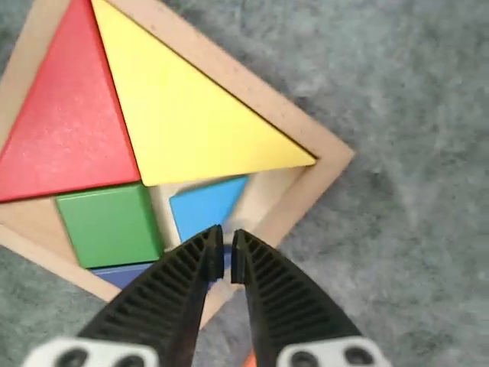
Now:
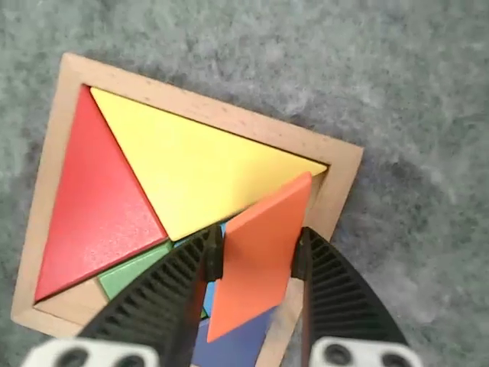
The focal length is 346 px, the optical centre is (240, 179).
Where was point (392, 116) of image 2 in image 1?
[390, 129]
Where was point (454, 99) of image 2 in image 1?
[450, 133]
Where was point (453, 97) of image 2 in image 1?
[450, 130]
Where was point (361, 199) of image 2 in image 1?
[333, 195]
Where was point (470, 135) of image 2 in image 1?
[448, 168]
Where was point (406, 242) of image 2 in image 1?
[357, 244]
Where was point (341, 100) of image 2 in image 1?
[350, 98]
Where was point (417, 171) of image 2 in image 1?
[392, 187]
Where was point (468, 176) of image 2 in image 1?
[431, 203]
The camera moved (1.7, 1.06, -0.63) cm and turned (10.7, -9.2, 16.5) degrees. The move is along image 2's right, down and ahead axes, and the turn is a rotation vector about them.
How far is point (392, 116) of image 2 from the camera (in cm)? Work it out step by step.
Match in image 1: (390, 129)
Lens distortion: small
Corrected for the turn = (390, 129) rotated by (-10.7, 9.2, -16.5) degrees = (444, 141)
Shift in x = 444 - 392 = 52 px
Pixels from centre = 444 - 240 = 204 px
Depth = (focal length · move right - pixels from centre · move ahead) / shift = (346 · 1.7 - 204 · (-0.63)) / 52 = (588.2 - (-128.52)) / 52 = 716.72 / 52 = 13.8 cm
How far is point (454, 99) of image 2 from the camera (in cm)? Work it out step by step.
Match in image 1: (450, 133)
Lens distortion: small
Corrected for the turn = (450, 133) rotated by (-10.7, 9.2, -16.5) degrees = (512, 124)
Shift in x = 512 - 454 = 58 px
Pixels from centre = 512 - 240 = 272 px
Depth = (focal length · move right - pixels from centre · move ahead) / shift = (346 · 1.7 - 272 · (-0.63)) / 58 = (588.2 - (-171.36)) / 58 = 759.56 / 58 = 13.1 cm
